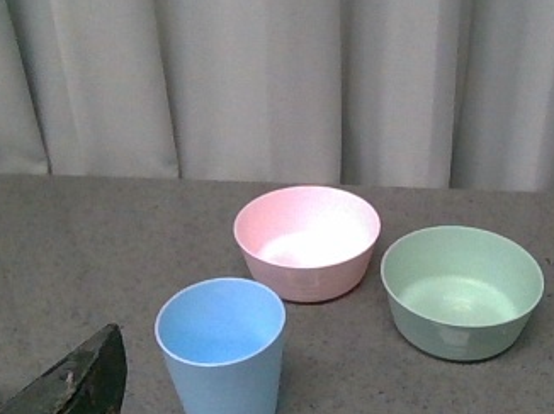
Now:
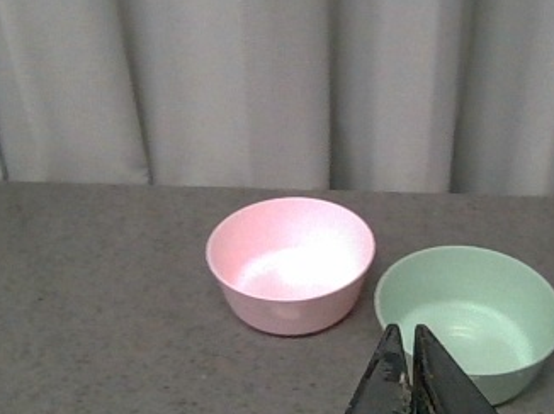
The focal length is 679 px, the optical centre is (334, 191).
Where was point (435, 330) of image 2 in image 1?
[433, 298]
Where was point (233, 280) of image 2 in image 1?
[257, 252]
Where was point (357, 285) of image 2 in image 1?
[365, 259]
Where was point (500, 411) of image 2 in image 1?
[488, 364]
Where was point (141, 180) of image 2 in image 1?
[172, 175]
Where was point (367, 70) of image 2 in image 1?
[376, 76]
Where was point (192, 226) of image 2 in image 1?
[218, 213]
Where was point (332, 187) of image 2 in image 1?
[343, 182]
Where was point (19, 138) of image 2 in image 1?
[64, 135]
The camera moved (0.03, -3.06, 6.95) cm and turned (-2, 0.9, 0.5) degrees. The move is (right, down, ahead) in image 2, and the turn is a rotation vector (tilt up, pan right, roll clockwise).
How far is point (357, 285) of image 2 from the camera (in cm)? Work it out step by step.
Same point in image 1: (365, 259)
Lens distortion: small
With the camera's turn undone = (365, 259) rotated by (2, -0.9, -0.5) degrees = (355, 235)
Disparity in y = 235 - 285 = -50 px
Pixels from centre = 235 - 191 = 44 px
Depth = (focal length * move down - pixels from centre * move ahead) / disparity = (679 * (-3.06) - 44 * 6.95) / (-50) = (-2077.74 - 305.8) / (-50) = -2383.54 / (-50) = 47.7 cm
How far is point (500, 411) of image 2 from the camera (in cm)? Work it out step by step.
Same point in image 1: (488, 364)
Lens distortion: small
With the camera's turn undone = (488, 364) rotated by (2, -0.9, -0.5) degrees = (477, 337)
Disparity in y = 337 - 411 = -74 px
Pixels from centre = 337 - 191 = 146 px
Depth = (focal length * move down - pixels from centre * move ahead) / disparity = (679 * (-3.06) - 146 * 6.95) / (-74) = (-2077.74 - 1014.7) / (-74) = -3092.44 / (-74) = 41.8 cm
